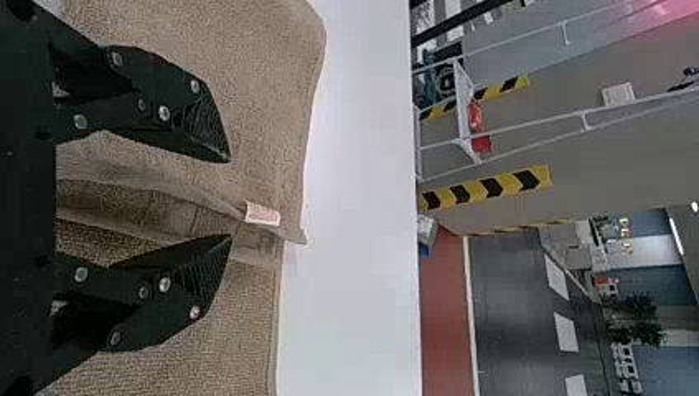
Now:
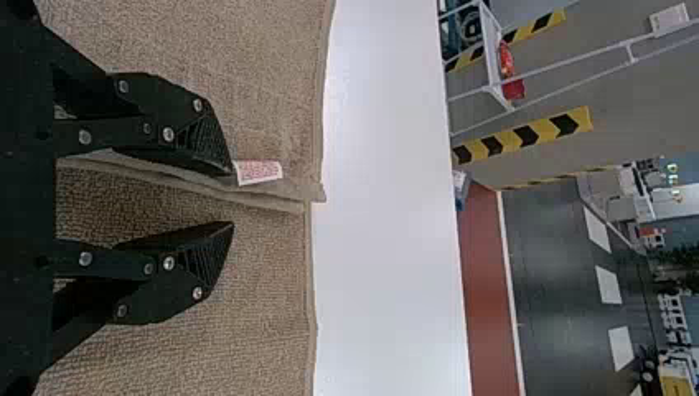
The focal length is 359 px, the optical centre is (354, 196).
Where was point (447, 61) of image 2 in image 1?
[421, 111]
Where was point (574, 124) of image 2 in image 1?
[535, 180]
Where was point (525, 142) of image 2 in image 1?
[490, 193]
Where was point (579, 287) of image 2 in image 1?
[539, 334]
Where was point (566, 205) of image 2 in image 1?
[527, 252]
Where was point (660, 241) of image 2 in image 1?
[613, 290]
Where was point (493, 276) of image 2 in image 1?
[456, 321]
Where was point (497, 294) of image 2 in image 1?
[459, 340]
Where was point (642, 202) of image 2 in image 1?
[597, 252]
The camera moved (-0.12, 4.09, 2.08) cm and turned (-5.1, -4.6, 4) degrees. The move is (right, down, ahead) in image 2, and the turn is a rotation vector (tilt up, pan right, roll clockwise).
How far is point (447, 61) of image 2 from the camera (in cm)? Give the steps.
In image 1: (421, 111)
Lens distortion: small
Without the rotation = (421, 111) rotated by (5.1, 4.6, -4) degrees = (446, 69)
Disparity in y = 69 - 61 = 8 px, too small to triangulate
Depth by eye ~ 238.2 cm
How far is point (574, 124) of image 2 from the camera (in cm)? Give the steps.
In image 1: (535, 180)
Lens distortion: small
Without the rotation = (535, 180) rotated by (5.1, 4.6, -4) degrees = (572, 132)
Disparity in y = 132 - 124 = 8 px, too small to triangulate
Depth by eye ~ 180.1 cm
